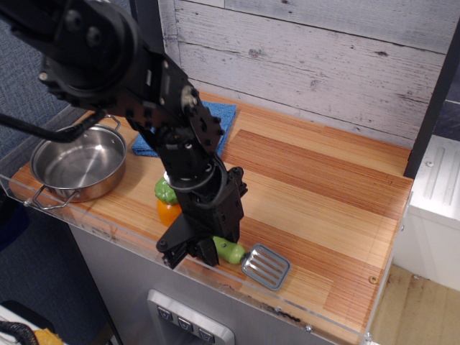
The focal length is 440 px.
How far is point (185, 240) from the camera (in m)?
0.343
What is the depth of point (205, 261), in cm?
37.8
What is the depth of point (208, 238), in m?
0.363
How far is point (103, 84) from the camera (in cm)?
20.2
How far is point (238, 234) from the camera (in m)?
0.404
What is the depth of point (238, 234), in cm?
40.3
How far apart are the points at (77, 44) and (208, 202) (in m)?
0.160
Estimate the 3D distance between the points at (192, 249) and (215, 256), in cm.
2.5
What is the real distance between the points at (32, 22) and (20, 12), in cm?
0.8
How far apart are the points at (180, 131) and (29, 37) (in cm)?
14.3
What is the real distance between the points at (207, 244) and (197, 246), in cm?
1.1
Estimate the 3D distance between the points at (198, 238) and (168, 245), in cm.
2.8
